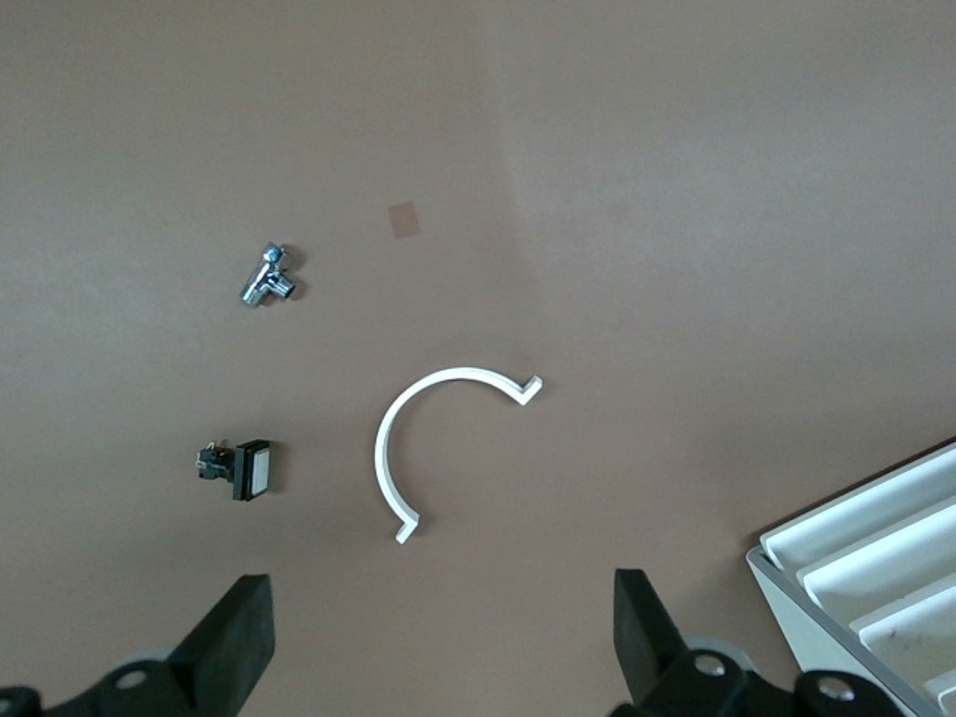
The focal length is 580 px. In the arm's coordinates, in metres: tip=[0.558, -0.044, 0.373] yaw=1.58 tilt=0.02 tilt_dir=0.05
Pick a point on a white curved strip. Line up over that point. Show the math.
White curved strip: pixel (523, 395)
Spot straight below the gripper: (471, 387)
Error right in the image ≈ 0.046 m
Error up in the image ≈ -0.005 m
Image right, in the arm's axes = (cos(yaw), sin(yaw)) = (cos(1.58), sin(1.58)) = (-0.009, 1.000)
Image up, in the arm's axes = (-sin(yaw), cos(yaw)) = (-1.000, -0.009)
Move = error right · image right + error up · image up = 0.046 · (-0.009, 1.000) + (-0.005) · (-1.000, -0.009) = (0.005, 0.046) m
Target = tip + move = (0.558, -0.044) + (0.005, 0.046) = (0.563, 0.002) m
Length of the move = √(0.005² + 0.046²) = 0.046 m
Lined up before moving (within 0.02 m)? 0.046 ≥ 0.02, so no
